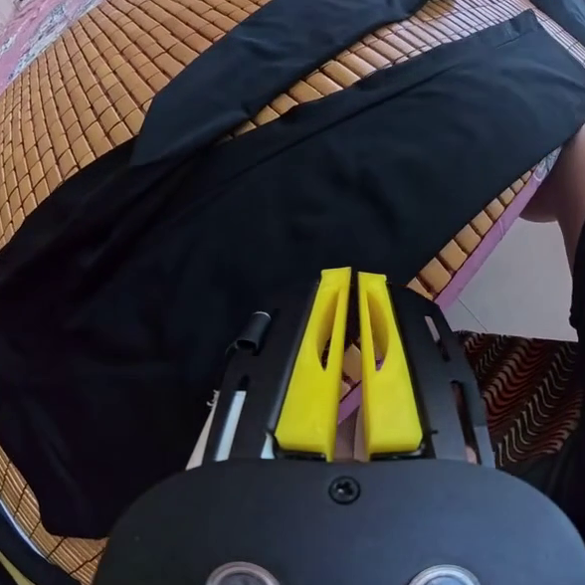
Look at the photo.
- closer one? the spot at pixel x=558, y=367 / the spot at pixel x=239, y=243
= spot at pixel x=239, y=243
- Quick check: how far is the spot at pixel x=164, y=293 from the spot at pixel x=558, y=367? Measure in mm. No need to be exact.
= 486
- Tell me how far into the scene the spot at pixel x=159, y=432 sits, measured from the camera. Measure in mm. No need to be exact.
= 214
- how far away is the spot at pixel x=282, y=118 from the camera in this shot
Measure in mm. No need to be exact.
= 239
